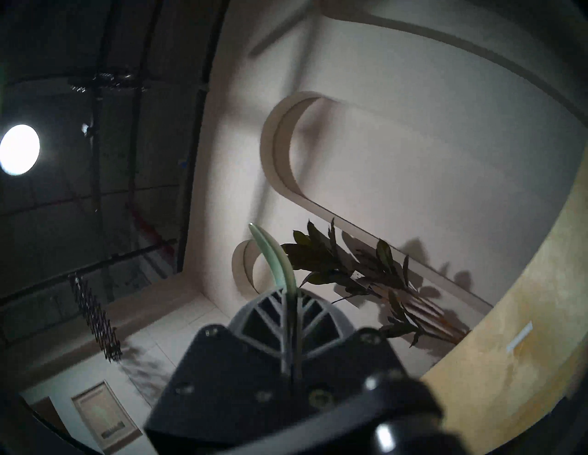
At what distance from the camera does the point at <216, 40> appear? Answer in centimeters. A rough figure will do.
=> about 182 centimeters
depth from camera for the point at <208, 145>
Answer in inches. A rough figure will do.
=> about 86 inches
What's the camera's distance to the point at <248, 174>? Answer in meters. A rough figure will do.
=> about 1.96 meters
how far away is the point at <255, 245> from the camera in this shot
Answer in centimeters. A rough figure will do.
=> about 240 centimeters
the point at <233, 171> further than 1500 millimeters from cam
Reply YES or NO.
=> YES
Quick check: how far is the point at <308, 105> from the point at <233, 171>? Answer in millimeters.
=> about 883 millimeters
